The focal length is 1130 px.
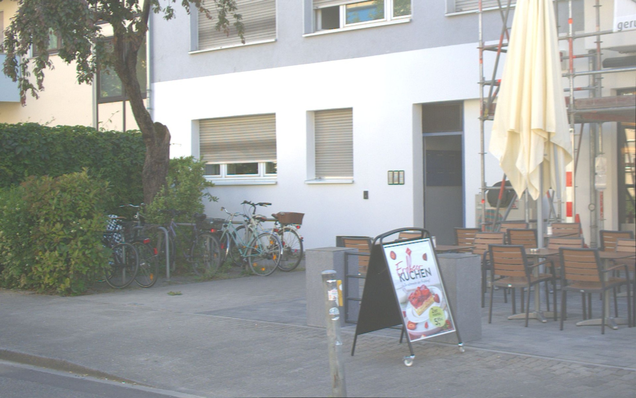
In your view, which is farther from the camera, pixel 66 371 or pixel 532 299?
pixel 532 299

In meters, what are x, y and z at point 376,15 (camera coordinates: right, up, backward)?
(1.28, 3.74, -23.79)

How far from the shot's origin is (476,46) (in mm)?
19376

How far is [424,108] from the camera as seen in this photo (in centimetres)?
2026

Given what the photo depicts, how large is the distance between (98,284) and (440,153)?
776 cm

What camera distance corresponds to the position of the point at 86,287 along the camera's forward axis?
15581 millimetres

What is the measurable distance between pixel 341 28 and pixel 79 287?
947 centimetres

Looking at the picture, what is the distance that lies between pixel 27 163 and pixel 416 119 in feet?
22.3

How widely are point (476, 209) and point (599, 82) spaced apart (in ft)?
10.7

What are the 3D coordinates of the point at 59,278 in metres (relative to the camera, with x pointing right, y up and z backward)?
(-3.53, -1.13, -15.58)

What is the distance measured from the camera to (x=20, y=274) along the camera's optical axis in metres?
15.9

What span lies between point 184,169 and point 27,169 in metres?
4.29

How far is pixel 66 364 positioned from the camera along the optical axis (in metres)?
10.3

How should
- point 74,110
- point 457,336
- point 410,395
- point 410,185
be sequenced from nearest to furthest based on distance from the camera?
1. point 410,395
2. point 457,336
3. point 410,185
4. point 74,110

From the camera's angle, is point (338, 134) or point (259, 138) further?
point (259, 138)

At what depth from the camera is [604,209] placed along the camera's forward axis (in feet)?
57.8

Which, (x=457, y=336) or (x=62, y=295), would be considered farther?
(x=62, y=295)

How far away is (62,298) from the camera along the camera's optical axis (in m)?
15.4

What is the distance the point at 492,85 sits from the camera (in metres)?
19.2

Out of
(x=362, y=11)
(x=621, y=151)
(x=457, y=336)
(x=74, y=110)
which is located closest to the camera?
(x=457, y=336)

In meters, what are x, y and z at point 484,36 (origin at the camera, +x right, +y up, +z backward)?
(2.87, 2.68, -19.33)

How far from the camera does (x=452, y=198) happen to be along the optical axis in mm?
21452

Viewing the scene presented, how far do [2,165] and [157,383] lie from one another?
9350 millimetres
